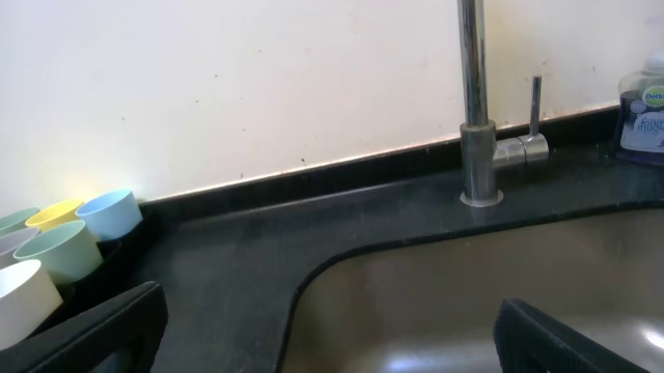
sideways move needed to align with the faucet at (490,154)?
0.146 meters right
Going 0.4 meters along the direction the fingers point: short of the faucet at (490,154) still? True or false?
false
Find which of the soap bottle at (639,128) and the sink basin at (397,309) is closer to the robot's fingertips.
the sink basin
